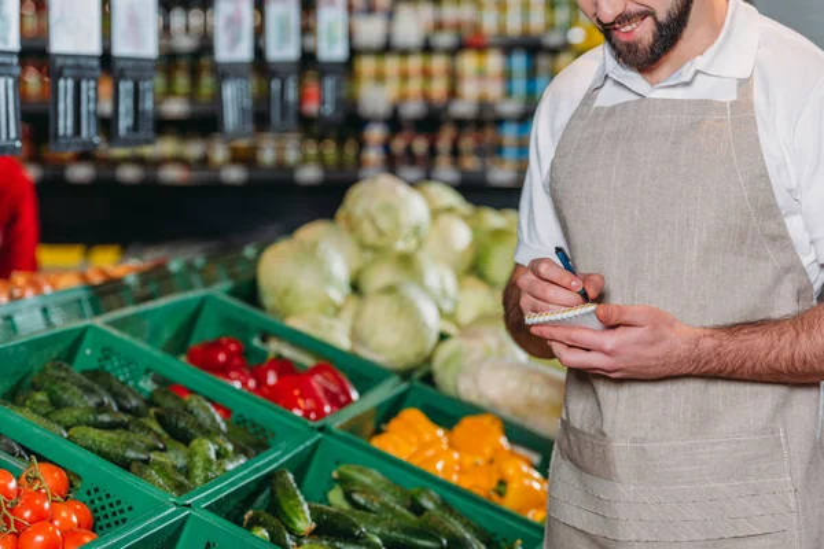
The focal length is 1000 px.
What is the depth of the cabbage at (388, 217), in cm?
374.4
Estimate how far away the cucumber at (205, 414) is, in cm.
243.4
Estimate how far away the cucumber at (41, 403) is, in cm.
227.9
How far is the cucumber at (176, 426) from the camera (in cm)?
234.8
